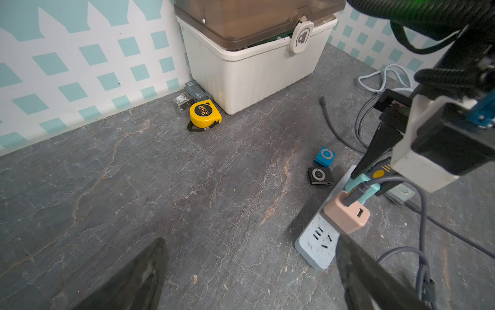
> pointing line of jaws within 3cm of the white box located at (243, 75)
no
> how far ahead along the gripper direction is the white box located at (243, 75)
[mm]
roughly 271mm
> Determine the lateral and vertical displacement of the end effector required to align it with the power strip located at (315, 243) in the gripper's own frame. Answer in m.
0.087m to the right, 0.119m down
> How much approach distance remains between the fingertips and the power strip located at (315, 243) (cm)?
roughly 9.0cm
